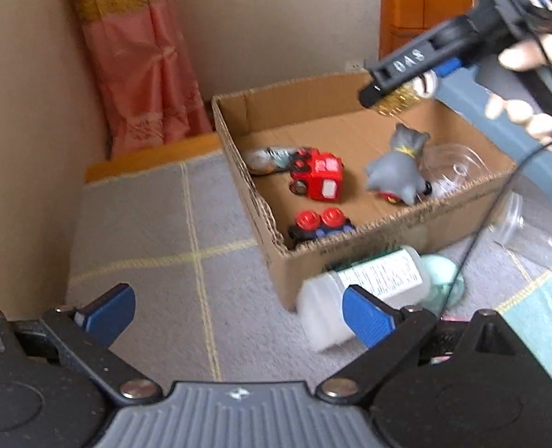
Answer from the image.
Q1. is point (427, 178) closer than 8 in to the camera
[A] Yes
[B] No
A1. [B]

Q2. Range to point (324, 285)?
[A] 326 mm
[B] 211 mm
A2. [B]

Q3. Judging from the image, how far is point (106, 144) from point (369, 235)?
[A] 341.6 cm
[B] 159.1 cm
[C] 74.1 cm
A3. [C]

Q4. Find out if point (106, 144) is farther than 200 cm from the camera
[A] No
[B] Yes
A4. [A]

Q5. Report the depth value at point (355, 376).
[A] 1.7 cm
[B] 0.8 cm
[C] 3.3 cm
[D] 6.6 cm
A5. [D]

